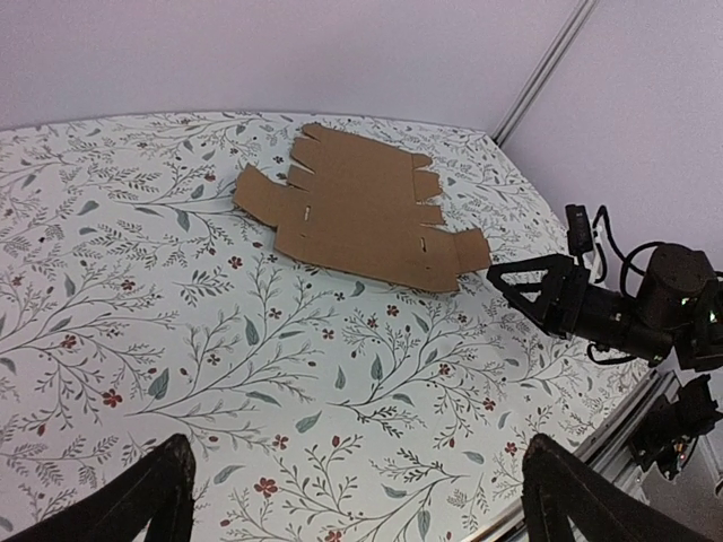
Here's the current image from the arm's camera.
What distance is pixel 650,90 from the camera at? (in mm)
Answer:
599 mm.
pixel 174,15 vs pixel 482,218, which is further away
Answer:
Pixel 482,218.
Please compare pixel 557,206 and pixel 109,359 and say which is nearer to the camera.
Answer:
Pixel 109,359.
How far is pixel 312,98 from where the picture was taken? (in mm)
Answer:
669 mm.
